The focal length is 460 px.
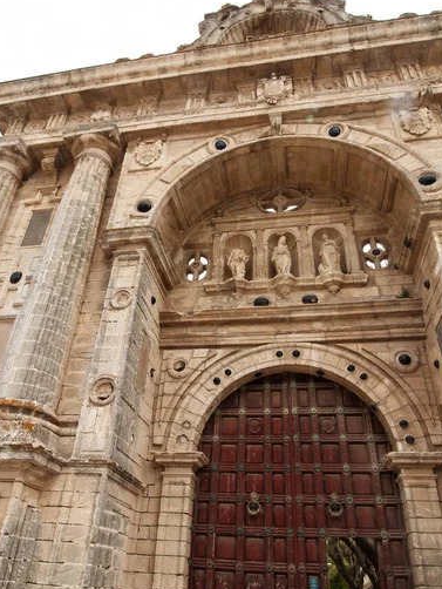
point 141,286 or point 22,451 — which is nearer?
point 22,451

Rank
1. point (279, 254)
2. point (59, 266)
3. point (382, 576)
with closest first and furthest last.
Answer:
1. point (382, 576)
2. point (59, 266)
3. point (279, 254)

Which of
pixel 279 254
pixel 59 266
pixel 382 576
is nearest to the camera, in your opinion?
pixel 382 576

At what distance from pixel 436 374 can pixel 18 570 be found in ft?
21.7

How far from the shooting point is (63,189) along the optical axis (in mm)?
10409

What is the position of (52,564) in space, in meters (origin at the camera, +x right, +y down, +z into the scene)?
(-2.10, 3.36, 5.66)

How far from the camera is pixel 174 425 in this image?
8.05m

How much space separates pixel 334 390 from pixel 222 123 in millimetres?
6043

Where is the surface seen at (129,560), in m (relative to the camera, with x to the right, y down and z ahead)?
(-1.37, 3.99, 6.87)

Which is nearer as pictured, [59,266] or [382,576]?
[382,576]

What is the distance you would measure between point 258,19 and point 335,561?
66.9 feet

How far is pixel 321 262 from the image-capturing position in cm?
954

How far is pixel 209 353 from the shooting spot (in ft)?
28.7

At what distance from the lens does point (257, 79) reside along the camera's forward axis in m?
10.6

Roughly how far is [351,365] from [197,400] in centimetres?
278

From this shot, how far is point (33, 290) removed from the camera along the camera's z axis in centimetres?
783

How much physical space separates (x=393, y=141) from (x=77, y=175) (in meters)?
6.36

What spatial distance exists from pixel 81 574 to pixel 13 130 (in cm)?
998

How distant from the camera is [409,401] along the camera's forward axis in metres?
7.64

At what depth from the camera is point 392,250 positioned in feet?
30.9

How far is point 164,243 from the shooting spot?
31.6ft

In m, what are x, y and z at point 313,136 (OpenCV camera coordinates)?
(1.90, -3.25, 9.64)

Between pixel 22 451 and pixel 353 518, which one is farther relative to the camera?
pixel 353 518
